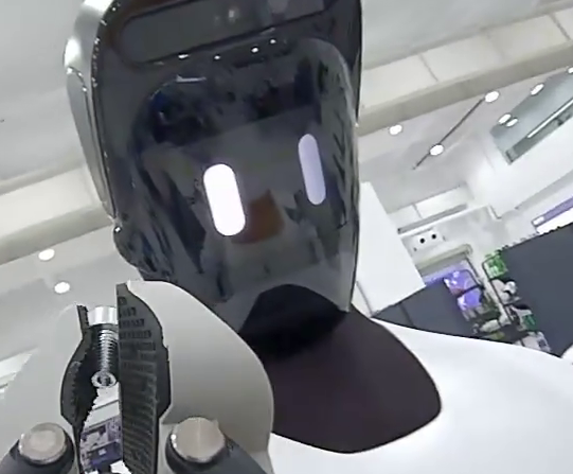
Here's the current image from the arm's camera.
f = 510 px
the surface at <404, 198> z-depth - 266.2 inches
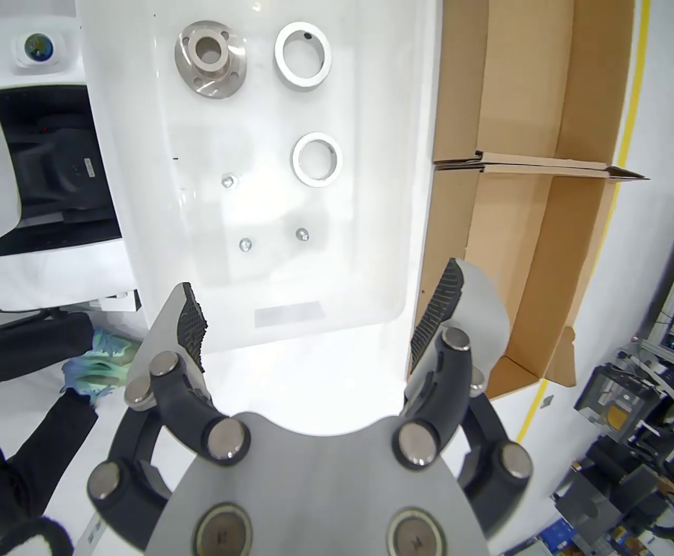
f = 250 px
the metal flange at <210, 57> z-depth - 7.4 inches
